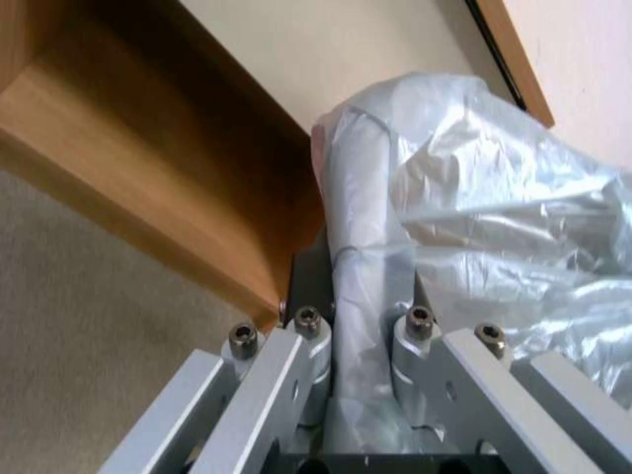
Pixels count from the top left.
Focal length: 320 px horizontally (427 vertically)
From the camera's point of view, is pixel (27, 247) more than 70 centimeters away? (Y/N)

N

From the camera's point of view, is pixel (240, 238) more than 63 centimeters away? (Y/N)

N

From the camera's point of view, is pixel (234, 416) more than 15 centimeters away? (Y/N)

N

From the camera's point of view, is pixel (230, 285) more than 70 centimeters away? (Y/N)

N

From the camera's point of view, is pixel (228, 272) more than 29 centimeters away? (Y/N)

Y

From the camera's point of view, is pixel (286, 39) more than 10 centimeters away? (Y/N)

Y

